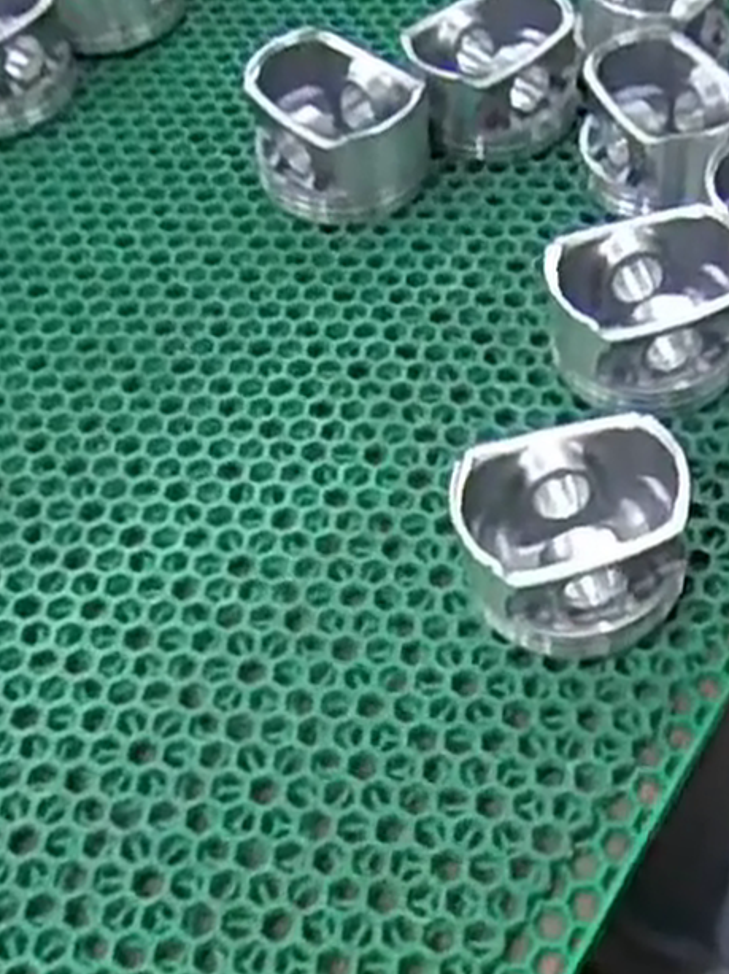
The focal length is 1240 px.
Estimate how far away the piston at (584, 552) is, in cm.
41.5
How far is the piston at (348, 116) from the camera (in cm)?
54.3
